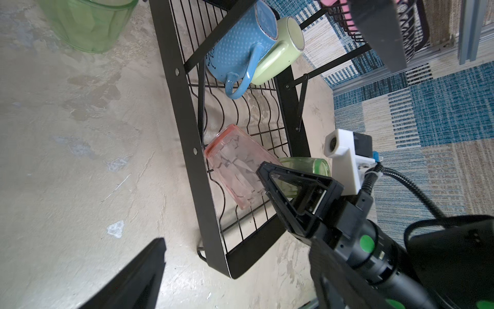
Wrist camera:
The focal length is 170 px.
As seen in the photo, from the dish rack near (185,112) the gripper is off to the right.
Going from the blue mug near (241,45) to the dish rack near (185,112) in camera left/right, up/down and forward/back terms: 7.2 centimetres to the left, 9.2 centimetres down and 1.9 centimetres back.
